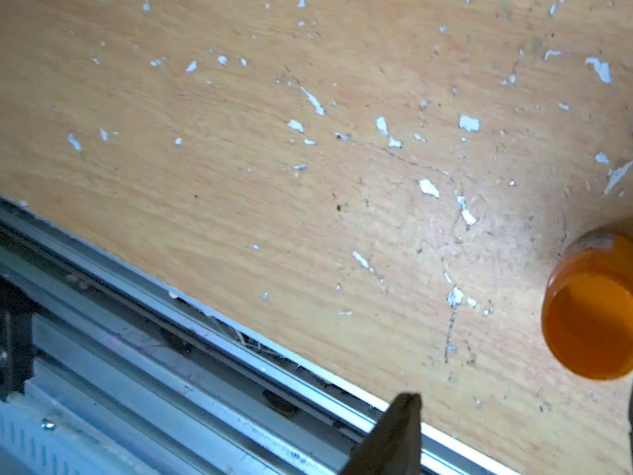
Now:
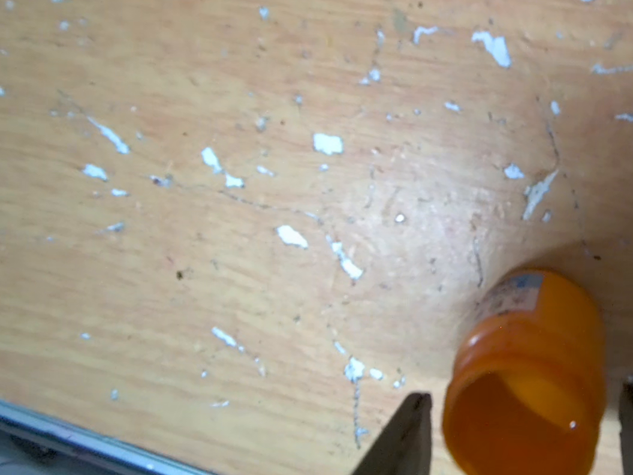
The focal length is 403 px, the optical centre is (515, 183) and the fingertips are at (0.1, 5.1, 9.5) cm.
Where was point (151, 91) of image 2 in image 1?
[351, 74]
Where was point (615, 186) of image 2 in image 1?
out of view
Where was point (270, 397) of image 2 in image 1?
[385, 312]
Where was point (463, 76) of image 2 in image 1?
[574, 86]
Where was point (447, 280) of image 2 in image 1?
[539, 234]
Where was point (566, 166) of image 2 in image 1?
out of view
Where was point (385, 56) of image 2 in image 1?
[522, 67]
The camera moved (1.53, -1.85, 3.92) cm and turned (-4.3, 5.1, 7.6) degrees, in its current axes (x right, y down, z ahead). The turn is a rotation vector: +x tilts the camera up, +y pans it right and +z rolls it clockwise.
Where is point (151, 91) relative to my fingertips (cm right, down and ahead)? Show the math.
In image 1: (351, 74)
Lens distortion: small
With the camera's turn undone = (351, 74) rotated by (4.3, -5.1, -7.6) degrees = (287, 62)
Disparity in x = 287 - 151 = 136 px
Pixels from centre = 287 - 515 = -228 px
Depth = (focal length * move right - pixels from centre * move ahead) / disparity = (403 * 1.53 - (-228) * 3.92) / 136 = (616.59 - (-893.76)) / 136 = 1510.35 / 136 = 11.1 cm
Right of the camera: about -10.1 cm
Down from the camera: about -2.4 cm
Offset = (right, down, depth) - fingertips = (-10.1, -2.4, 11.1) - (0.1, 5.1, 9.5) = (-10.2, -7.5, 1.6) cm
Between the fingers? no
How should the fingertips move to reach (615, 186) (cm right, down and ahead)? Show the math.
In image 1: out of view, so can't triangulate
Depth by eye: about 9.3 cm
Right of the camera = (x - centre x) * depth / focal length = (615 - 515) * 9.3 / 403 = 2.3 cm
Down from the camera = (y - centre y) * depth / focal length = (186 - 183) * 9.3 / 403 = 0.1 cm
Offset = (right, down, depth) - fingertips = (2.3, 0.1, 9.3) - (0.1, 5.1, 9.5) = (2.2, -5.0, -0.2) cm
Between the fingers? no
